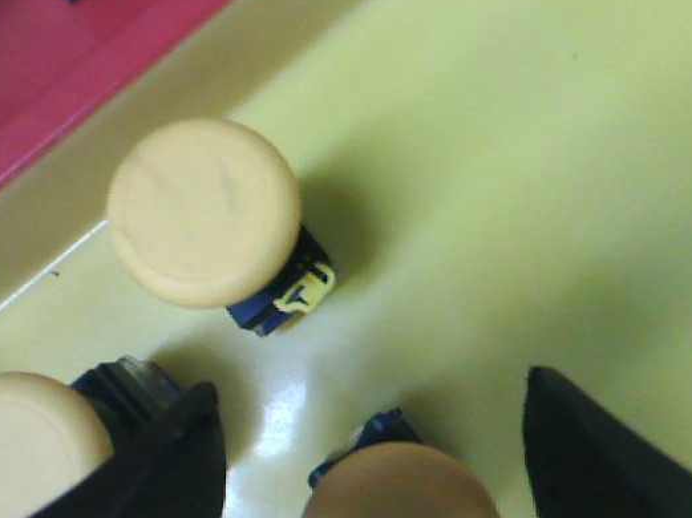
### Thinking about the yellow tray at x=537, y=137, would the yellow button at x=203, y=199 need to go farther away from the camera or closer to the camera to end up in the same spot? Answer in JSON.
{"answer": "farther"}

### The gripper stays where it is. In which sideways direction in the picture should the yellow tray at x=537, y=137 be moved to line up with it? Answer in JSON.
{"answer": "left"}

### Left or right: which lateral move takes the gripper away from the yellow button? Answer in JSON.
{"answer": "right"}

